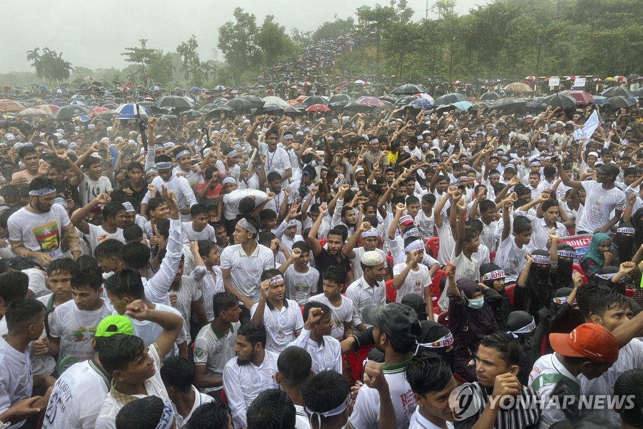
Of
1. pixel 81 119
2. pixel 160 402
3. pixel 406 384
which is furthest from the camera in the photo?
pixel 81 119

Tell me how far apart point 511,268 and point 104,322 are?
4741 mm

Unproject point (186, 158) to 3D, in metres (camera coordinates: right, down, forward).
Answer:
(-2.27, -0.93, 7.41)

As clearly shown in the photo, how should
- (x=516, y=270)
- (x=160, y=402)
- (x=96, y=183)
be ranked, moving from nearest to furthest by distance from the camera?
(x=160, y=402)
(x=516, y=270)
(x=96, y=183)

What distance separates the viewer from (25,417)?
2.90 metres

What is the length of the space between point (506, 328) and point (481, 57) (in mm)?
36210

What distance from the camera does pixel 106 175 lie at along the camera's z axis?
8742 mm

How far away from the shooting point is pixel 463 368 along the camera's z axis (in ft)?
13.4

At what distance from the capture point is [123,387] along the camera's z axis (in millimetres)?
2537

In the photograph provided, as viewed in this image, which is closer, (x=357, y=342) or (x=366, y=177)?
(x=357, y=342)

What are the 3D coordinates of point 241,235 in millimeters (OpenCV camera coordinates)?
(-874, 227, 4859)

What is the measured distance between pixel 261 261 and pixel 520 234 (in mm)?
3216

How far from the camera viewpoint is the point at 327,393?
8.81 ft

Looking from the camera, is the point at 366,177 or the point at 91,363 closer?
the point at 91,363

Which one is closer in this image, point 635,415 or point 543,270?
point 635,415

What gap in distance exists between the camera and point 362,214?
6.28 meters

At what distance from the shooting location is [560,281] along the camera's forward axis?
4.99m

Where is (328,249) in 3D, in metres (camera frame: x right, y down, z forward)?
(0.08, 0.44, 5.50)

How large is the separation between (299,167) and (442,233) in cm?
385

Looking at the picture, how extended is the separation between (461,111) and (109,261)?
18.1 m

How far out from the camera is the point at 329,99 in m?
21.3

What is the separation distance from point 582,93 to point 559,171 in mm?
15450

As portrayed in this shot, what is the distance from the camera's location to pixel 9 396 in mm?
2936
